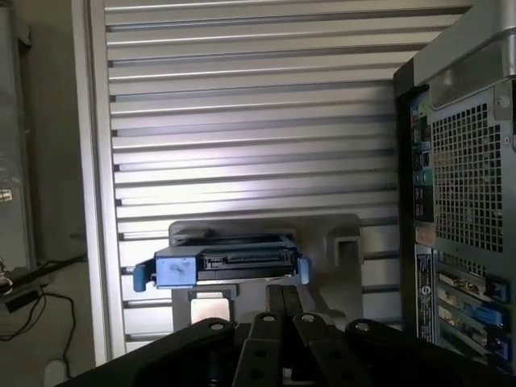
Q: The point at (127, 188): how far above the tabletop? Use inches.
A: 0.0 inches.
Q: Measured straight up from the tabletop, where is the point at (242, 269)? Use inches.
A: 6.0 inches.
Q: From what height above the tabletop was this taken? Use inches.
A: 14.3 inches.
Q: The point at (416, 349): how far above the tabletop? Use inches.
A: 10.8 inches.
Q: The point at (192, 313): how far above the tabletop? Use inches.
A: 0.8 inches.
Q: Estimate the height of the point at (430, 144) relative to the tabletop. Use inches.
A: 2.1 inches.
